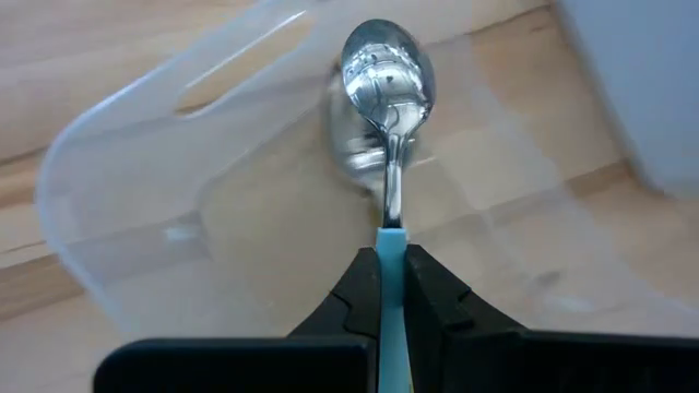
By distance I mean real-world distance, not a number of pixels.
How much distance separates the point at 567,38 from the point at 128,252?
264 mm

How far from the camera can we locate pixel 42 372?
152 millimetres

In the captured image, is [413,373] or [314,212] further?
[314,212]

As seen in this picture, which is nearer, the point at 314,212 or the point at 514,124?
the point at 314,212

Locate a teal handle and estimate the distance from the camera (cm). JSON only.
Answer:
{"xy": [392, 286], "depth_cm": 9.3}

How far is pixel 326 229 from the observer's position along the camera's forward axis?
17.5 centimetres

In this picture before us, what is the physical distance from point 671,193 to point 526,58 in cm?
11.2

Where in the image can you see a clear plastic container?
(197, 207)

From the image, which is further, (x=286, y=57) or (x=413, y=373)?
(x=286, y=57)

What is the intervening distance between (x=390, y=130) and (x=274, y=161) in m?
0.083

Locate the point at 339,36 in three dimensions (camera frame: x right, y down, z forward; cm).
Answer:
(-0.7, -8.6, 18.6)

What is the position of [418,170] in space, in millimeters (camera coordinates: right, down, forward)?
(35, -15, 187)

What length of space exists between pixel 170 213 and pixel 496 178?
0.167m

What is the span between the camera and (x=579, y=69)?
0.207 meters

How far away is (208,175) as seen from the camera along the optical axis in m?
0.169

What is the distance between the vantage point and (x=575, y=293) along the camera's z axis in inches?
7.66

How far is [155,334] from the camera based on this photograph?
160 mm

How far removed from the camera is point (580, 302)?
0.195 meters

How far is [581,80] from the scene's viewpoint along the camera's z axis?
20.6cm
